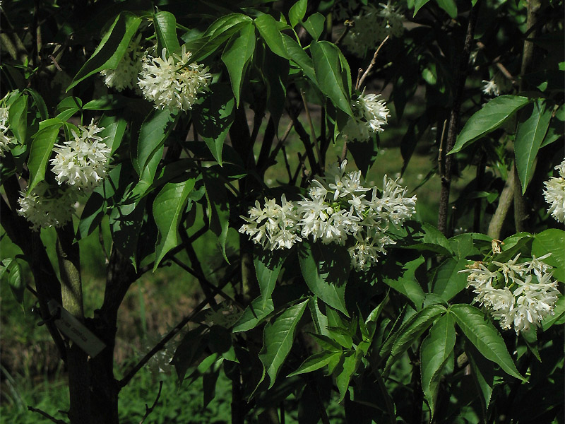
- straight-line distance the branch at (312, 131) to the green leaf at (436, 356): 9.7 in
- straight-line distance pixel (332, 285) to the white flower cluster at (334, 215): 2.8 in
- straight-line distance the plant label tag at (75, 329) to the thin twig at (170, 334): 4.4 in
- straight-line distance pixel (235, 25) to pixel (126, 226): 8.2 in
